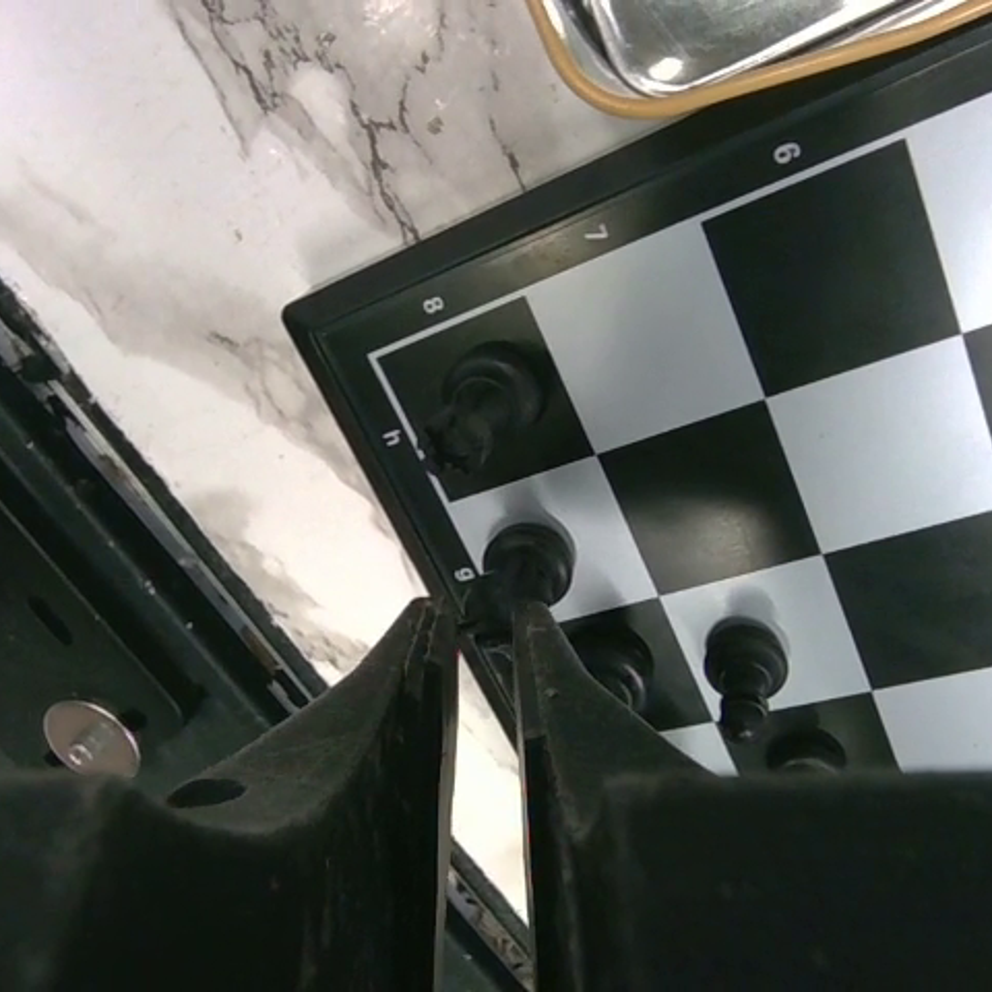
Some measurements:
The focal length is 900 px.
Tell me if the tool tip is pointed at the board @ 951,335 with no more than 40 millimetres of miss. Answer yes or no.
No.
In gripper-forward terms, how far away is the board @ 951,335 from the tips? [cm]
About 2.8 centimetres.
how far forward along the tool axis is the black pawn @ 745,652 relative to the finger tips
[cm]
About 0.6 centimetres.
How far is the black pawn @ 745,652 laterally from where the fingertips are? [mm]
Right by 49 millimetres.
